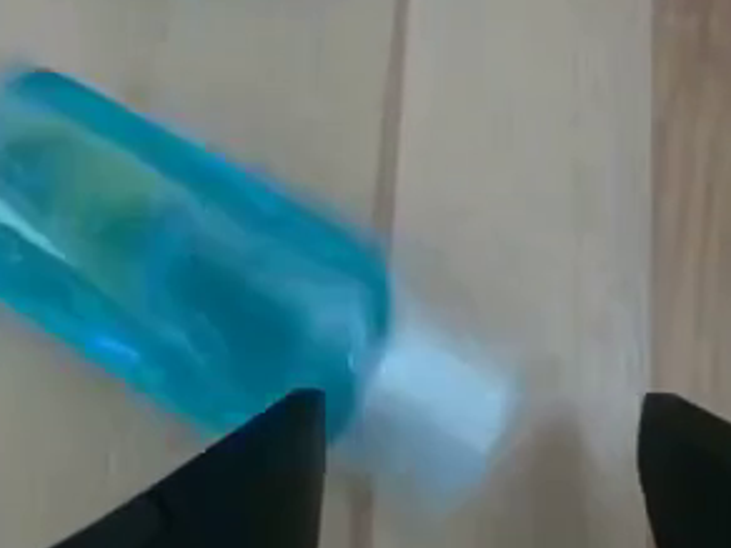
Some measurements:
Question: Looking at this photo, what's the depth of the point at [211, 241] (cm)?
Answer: Somewhere near 11.9 cm.

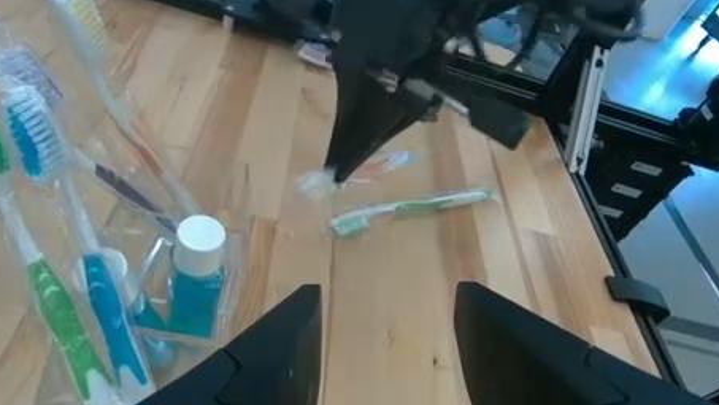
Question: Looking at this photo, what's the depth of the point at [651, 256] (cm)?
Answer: Somewhere near 214.8 cm.

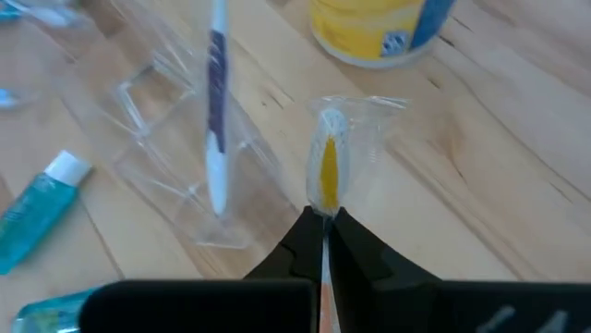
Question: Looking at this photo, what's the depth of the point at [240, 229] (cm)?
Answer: Somewhere near 20.8 cm.

